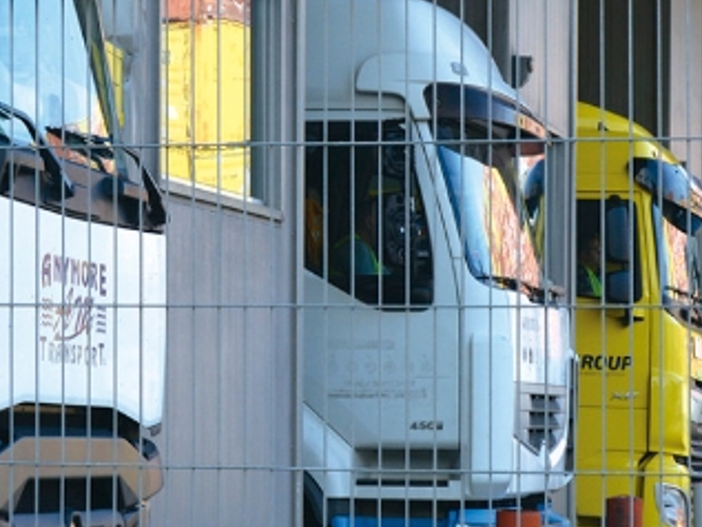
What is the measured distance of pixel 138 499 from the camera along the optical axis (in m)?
10.5

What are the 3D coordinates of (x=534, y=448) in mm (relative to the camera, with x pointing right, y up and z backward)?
(785, -790, -19180)

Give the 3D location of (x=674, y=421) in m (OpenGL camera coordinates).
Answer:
(1.66, -0.81, -23.05)

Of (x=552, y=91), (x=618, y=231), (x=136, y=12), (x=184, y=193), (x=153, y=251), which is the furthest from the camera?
(x=552, y=91)

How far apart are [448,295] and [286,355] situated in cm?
79

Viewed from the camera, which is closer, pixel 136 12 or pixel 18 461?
pixel 18 461

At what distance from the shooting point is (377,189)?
1842 centimetres

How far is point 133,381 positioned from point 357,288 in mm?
6641

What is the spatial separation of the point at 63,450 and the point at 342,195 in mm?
9045

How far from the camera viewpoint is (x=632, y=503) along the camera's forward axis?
51.0ft

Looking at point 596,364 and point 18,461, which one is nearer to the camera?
point 18,461

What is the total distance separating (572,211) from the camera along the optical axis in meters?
13.1

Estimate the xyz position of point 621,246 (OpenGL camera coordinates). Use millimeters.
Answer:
(1296, 80, -21559)

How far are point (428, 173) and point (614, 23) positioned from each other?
15.1m

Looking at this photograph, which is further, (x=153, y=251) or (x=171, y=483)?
(x=171, y=483)

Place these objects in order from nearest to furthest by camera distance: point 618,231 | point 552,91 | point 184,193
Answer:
point 184,193 → point 618,231 → point 552,91

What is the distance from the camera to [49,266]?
10170 millimetres

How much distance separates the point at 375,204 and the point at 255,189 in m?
0.56

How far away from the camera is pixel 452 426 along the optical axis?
18.8 meters

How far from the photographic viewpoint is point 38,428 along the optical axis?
9768mm

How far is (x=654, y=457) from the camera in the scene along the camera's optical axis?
22.5 m

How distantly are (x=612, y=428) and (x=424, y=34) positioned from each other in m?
3.51

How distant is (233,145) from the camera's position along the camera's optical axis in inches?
362
